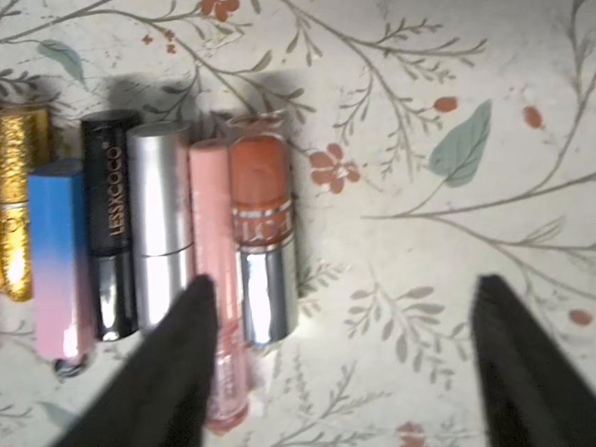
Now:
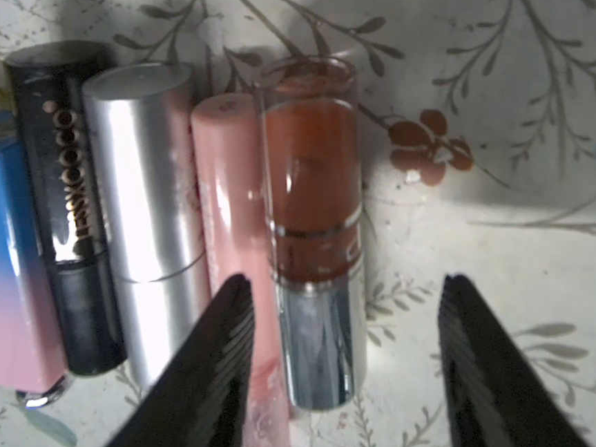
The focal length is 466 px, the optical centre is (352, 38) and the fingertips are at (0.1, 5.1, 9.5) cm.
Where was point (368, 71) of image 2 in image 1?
[295, 121]
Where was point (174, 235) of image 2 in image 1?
[176, 226]
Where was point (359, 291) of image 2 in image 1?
[289, 260]
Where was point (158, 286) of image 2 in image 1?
[164, 259]
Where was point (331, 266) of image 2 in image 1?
[272, 235]
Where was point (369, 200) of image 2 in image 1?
[298, 205]
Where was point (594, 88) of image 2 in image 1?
[422, 125]
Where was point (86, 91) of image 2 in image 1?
[129, 134]
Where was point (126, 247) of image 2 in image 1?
[146, 234]
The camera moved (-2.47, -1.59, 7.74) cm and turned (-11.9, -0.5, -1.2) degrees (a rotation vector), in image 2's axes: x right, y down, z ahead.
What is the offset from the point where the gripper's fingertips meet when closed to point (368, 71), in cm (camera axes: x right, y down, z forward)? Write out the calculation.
In image 1: (295, 121)
Lens distortion: small
Corrected for the turn = (295, 121) rotated by (11.9, 0.5, 1.2) degrees = (299, 22)
Parallax in x = 299 − 368 = -69 px
Pixels from centre = 299 − 352 = -53 px
Depth = (focal length × move right − pixels from centre × move ahead) ÷ parallax = (466 × (-2.47) − (-53) × 7.74) ÷ (-69) = (-1151.02 − (-410.22)) ÷ (-69) = -740.8 ÷ (-69) = 10.7 cm
Right of the camera = (x − centre x) × depth ÷ focal length = (368 − 352) × 10.7 ÷ 466 = 0.4 cm
Down from the camera = (y − centre y) × depth ÷ focal length = (71 − 38) × 10.7 ÷ 466 = 0.8 cm
From the fingertips = (right, down, depth) − fingertips = (0.4, 0.8, 10.7) − (0.1, 5.1, 9.5) = (0.3, -4.3, 1.2) cm
Between the fingers? no
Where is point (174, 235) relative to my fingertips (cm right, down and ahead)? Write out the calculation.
In image 1: (176, 226)
Lens distortion: small
Corrected for the turn = (176, 226) rotated by (11.9, 0.5, 1.2) degrees = (188, 117)
Parallax in y = 117 − 235 = -118 px
Pixels from centre = 117 − 38 = 79 px
Depth = (focal length × move down − pixels from centre × move ahead) ÷ parallax = (466 × (-1.59) − 79 × 7.74) ÷ (-118) = (-740.94 − 611.46) ÷ (-118) = -1352.4 ÷ (-118) = 11.5 cm
Right of the camera ≈ -4.3 cm
Down from the camera ≈ 4.5 cm
From the fingertips = (right, down, depth) − fingertips = (-4.3, 4.5, 11.5) − (0.1, 5.1, 9.5) = (-4.4, -0.6, 2.0) cm
Between the fingers? no
